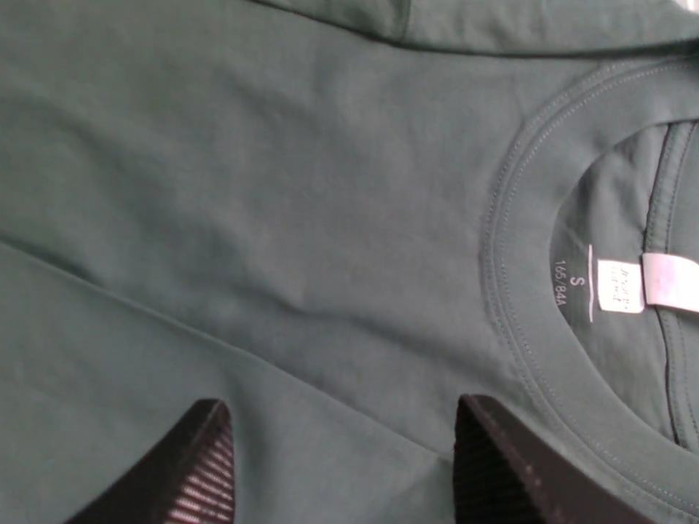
### depth from camera for the collar near (522, 240)
(Unit: inches) Format: JSON
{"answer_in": 10.5}

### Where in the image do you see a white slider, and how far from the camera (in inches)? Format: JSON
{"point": null, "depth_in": null}

